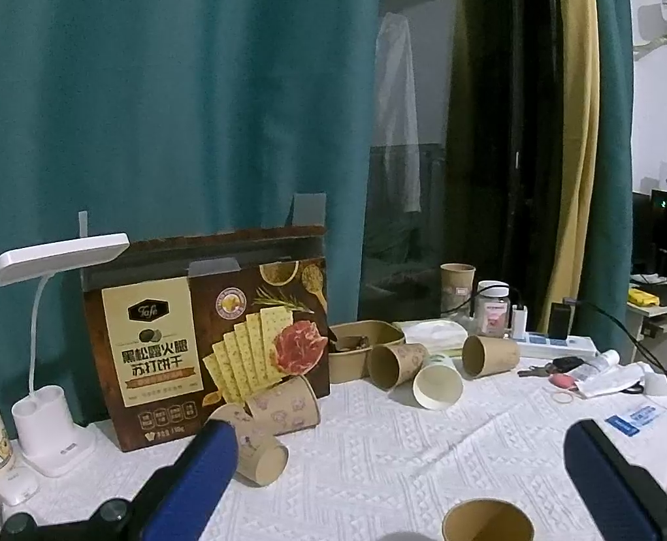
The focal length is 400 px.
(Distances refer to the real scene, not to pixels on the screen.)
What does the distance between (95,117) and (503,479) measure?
0.698m

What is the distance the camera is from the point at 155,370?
0.462 m

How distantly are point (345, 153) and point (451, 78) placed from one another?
101.5 centimetres

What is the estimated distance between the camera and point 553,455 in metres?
0.416

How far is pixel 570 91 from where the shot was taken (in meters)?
0.972

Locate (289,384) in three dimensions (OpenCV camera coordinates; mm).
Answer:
(-61, 148, 514)

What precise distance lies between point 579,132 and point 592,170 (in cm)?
13.0

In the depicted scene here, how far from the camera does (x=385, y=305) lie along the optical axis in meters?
1.423

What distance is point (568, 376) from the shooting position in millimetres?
592

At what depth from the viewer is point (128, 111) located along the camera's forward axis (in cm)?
48.0

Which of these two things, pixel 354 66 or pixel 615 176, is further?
pixel 615 176

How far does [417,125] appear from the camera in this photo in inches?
58.76

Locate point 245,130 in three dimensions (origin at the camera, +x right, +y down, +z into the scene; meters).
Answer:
(-0.146, -0.225, 0.609)

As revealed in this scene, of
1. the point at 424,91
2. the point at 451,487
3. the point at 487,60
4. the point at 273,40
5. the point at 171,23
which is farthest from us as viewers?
the point at 424,91

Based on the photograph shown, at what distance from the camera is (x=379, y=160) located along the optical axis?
4.953 ft

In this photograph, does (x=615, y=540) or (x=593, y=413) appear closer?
(x=615, y=540)

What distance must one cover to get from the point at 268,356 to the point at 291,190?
27.0 centimetres
